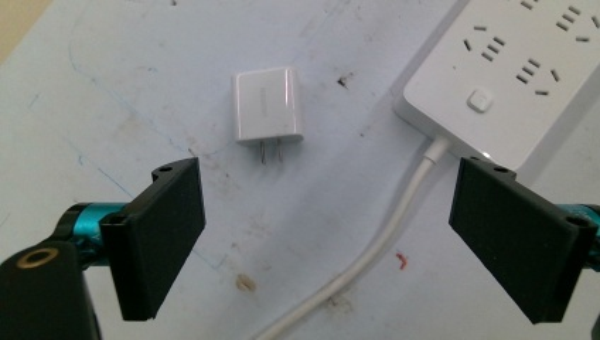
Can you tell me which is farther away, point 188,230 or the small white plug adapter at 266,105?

The small white plug adapter at 266,105.

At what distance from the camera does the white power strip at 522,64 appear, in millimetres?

192 millimetres.

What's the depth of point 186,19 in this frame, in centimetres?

25.1 centimetres.

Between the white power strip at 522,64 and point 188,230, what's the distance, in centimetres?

21.8 centimetres.

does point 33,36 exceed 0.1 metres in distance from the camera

Yes.

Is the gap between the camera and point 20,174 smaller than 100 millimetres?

No.

